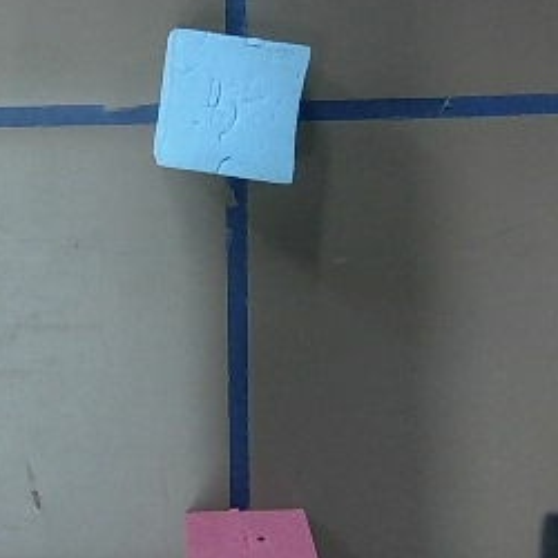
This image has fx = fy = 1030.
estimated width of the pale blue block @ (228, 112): 58 mm
